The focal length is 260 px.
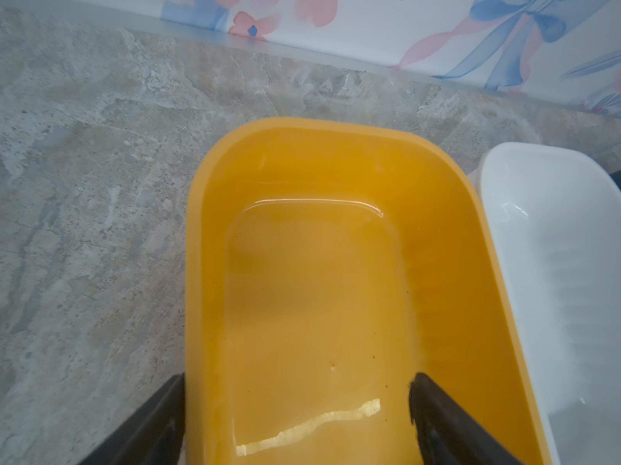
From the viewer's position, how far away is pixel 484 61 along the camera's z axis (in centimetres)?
31.5

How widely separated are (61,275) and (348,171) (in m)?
0.17

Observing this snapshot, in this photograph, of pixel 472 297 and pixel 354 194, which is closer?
pixel 472 297

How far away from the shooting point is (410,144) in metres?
0.15

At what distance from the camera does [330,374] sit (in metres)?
0.17

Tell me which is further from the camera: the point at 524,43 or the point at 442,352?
the point at 524,43

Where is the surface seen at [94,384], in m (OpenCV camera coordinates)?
(-0.111, 0.073, 0.128)

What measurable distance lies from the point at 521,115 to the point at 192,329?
41.2cm

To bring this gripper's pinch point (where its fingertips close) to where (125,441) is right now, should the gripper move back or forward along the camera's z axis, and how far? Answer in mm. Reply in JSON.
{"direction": "back", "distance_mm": 33}

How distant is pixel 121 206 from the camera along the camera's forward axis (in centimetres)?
15.4

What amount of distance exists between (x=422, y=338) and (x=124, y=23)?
0.997ft

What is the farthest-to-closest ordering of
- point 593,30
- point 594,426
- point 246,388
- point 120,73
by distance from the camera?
point 593,30, point 594,426, point 120,73, point 246,388

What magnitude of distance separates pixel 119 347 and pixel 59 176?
0.10m

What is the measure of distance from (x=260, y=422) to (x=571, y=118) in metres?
0.50

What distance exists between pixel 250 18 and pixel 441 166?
0.20 meters

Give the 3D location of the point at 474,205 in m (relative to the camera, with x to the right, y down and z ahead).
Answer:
(0.095, -0.014, 0.156)

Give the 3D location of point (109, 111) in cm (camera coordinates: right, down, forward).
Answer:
(-13.1, -7.3, 16.6)

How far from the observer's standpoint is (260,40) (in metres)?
0.24

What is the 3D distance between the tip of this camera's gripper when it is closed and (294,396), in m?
0.07

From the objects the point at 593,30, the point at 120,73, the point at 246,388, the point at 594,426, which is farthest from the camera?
the point at 593,30

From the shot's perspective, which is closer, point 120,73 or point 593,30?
point 120,73

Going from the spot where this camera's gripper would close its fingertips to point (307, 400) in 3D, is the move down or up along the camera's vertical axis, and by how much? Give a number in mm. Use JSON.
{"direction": "down", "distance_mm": 43}

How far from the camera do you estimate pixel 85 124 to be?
159 millimetres

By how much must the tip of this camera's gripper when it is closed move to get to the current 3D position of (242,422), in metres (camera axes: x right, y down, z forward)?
(-0.034, 0.047, 0.049)

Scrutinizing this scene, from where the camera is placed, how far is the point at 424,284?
7.46 inches

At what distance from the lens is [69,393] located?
0.12m

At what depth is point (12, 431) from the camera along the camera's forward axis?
113 mm
